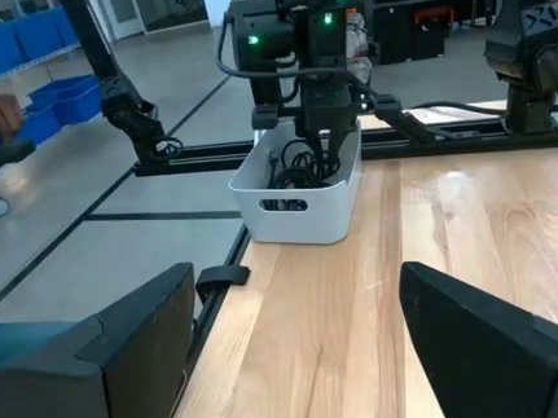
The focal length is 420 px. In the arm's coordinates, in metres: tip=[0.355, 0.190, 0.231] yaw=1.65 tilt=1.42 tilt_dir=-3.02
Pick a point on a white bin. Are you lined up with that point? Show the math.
White bin: pixel (295, 210)
Going straight down, the gripper lands: below the picture
Gap right in the picture ≈ -0.009 m
Gap up in the picture ≈ 0.331 m
Picture right, in the arm's axes = (cos(yaw), sin(yaw)) = (cos(1.65), sin(1.65)) = (-0.079, 0.997)
Picture up, in the arm's axes = (-sin(yaw), cos(yaw)) = (-0.997, -0.079)
Move = gap right * picture right + gap up * picture up = -0.009 * (-0.079, 0.997) + 0.331 * (-0.997, -0.079) = (-0.329, -0.035) m
Goal = tip + move = (0.355, 0.190) + (-0.329, -0.035) = (0.026, 0.155) m
Distance to move = sqrt((-0.329)^2 + (-0.035)^2) = 0.331 m
Lined up (within 0.02 m)? 0.331 >= 0.02, so no
